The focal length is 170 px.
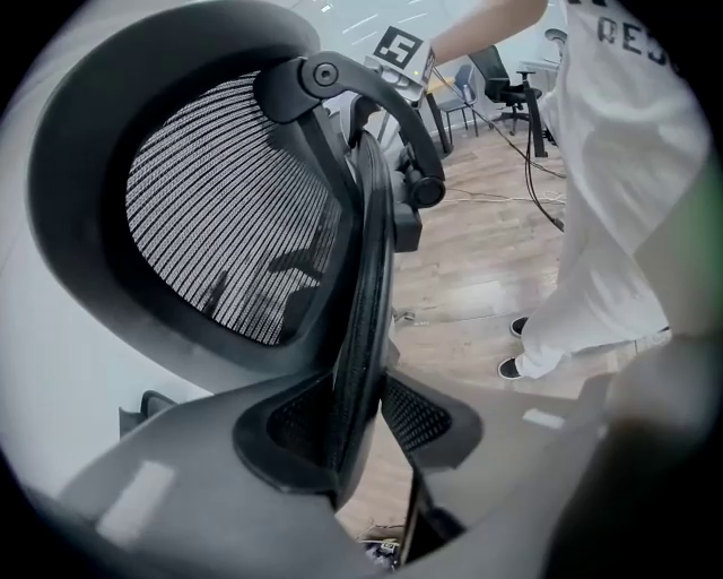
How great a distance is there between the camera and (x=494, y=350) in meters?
0.675

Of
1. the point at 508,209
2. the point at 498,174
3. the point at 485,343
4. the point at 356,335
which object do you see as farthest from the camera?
the point at 498,174

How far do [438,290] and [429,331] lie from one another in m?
0.258

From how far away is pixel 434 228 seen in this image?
3.841 ft

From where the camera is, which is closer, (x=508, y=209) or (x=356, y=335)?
(x=356, y=335)

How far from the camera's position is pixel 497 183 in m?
1.019

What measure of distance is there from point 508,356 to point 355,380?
3.088ft

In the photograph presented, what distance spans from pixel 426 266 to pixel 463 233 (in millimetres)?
351

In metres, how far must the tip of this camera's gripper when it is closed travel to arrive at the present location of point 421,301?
0.963

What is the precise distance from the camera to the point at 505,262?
0.802 metres

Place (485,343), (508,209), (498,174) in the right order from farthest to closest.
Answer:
1. (498,174)
2. (508,209)
3. (485,343)

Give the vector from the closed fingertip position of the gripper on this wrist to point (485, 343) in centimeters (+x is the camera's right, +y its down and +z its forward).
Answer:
(61.9, 23.6, 60.3)

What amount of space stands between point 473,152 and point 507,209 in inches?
37.48

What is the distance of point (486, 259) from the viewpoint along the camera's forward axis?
87.5 centimetres

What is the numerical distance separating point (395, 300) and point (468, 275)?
1.548 feet

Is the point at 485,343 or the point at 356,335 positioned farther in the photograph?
the point at 485,343

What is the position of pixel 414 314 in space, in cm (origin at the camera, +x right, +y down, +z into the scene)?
(32.7, 17.8, 98.5)

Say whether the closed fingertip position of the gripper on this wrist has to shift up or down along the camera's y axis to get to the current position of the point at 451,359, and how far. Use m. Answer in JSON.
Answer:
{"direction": "down", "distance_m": 0.324}

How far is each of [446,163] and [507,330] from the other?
65.82 inches

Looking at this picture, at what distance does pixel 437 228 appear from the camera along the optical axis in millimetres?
1152

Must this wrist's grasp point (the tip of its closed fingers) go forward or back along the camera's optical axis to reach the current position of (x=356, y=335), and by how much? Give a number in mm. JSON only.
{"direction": "back", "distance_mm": 19}

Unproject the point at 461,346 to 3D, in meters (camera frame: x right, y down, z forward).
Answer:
(0.524, 0.315, 0.770)

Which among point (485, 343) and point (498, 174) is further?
point (498, 174)

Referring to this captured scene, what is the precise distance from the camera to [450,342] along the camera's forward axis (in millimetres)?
812

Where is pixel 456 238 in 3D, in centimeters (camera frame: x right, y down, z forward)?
(65.9, -32.1, 103.9)

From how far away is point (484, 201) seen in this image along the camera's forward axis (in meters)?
1.028

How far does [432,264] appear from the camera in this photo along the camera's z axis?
106.5 cm
